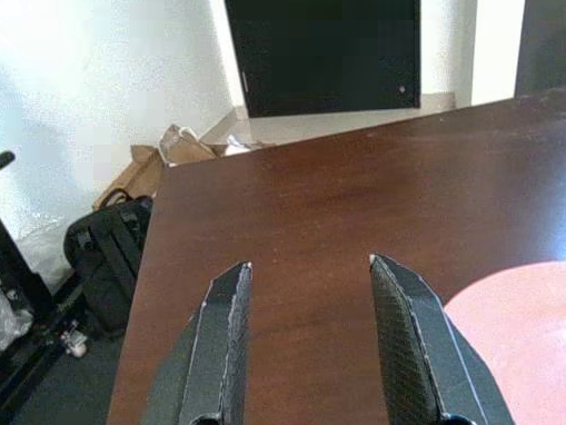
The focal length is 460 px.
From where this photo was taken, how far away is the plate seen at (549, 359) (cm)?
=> 25.8
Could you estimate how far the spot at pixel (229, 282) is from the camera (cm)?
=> 9.6
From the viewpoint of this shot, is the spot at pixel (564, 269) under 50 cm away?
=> Yes.
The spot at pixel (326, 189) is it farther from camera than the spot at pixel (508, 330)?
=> Yes.
